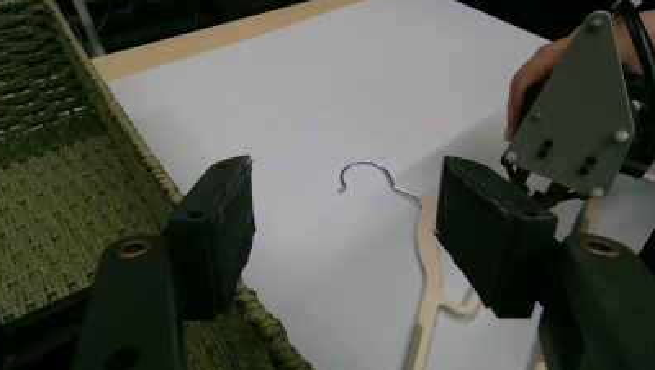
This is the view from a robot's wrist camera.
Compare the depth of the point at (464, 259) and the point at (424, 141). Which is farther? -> the point at (424, 141)
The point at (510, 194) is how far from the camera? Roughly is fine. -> roughly 84mm
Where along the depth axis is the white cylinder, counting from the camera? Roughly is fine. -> not in the image
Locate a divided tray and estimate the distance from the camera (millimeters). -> no divided tray visible
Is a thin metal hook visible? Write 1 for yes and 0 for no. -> 1
